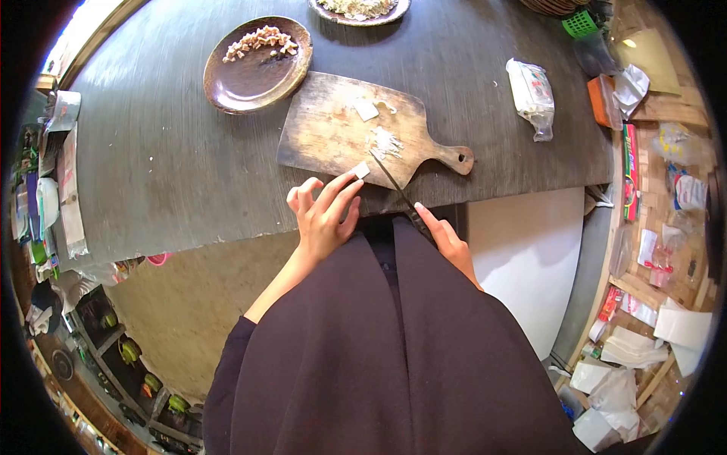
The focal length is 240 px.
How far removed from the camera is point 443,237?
31.8 cm

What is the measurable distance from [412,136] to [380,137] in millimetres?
52

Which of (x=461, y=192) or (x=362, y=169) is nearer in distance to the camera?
(x=362, y=169)

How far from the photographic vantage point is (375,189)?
1.255 feet

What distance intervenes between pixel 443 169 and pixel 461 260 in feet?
0.531

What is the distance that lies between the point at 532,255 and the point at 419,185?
1.544 feet

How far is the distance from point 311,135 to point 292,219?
0.139 metres

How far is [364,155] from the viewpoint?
0.350 m

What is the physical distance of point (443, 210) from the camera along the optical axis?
2.178ft

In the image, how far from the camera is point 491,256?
55.4 cm

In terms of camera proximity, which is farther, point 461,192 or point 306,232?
point 461,192

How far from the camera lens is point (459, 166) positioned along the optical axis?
370 mm

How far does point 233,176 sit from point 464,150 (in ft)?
1.309

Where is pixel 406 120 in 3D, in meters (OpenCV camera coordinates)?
(0.062, -0.166, 0.345)

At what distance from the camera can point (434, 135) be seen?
37.2 cm

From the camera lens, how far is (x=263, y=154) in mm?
344

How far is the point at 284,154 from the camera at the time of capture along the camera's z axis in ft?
1.094

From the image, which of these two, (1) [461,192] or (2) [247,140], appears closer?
(2) [247,140]

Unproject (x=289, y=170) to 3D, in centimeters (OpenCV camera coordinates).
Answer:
(-12.5, -8.8, 35.7)

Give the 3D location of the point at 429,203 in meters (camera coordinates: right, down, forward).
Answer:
(0.107, -0.038, 0.395)

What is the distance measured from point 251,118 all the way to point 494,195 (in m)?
0.464
